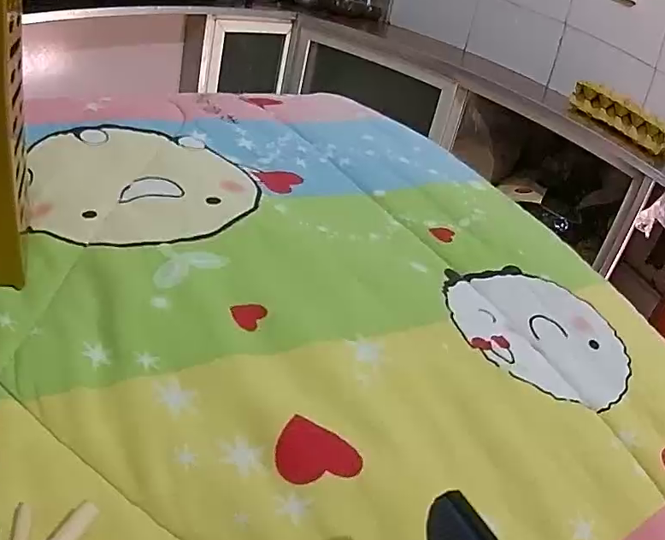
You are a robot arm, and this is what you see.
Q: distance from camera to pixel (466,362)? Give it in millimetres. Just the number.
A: 206
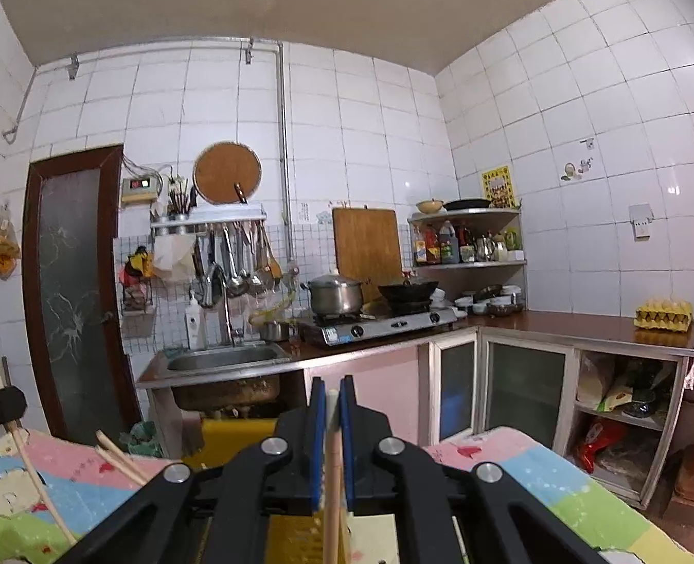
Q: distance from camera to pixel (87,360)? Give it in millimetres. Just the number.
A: 1207
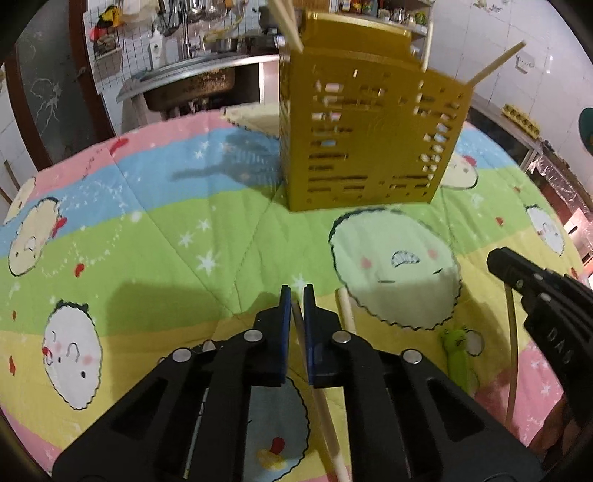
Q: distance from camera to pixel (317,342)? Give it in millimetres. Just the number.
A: 76
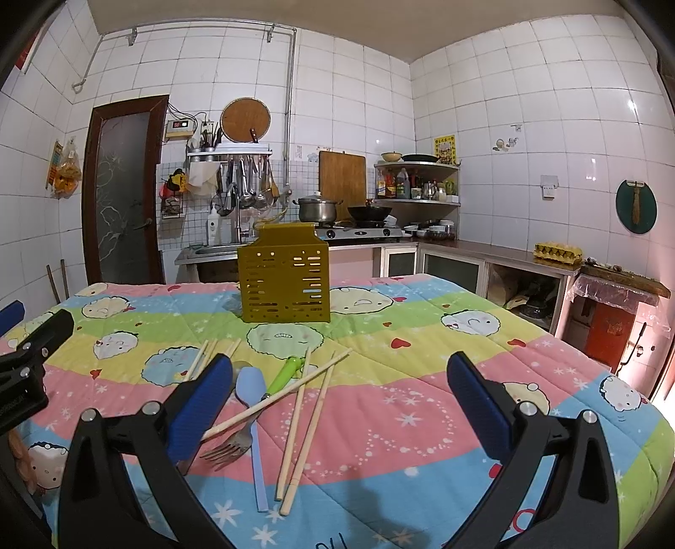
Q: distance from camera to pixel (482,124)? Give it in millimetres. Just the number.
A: 1617
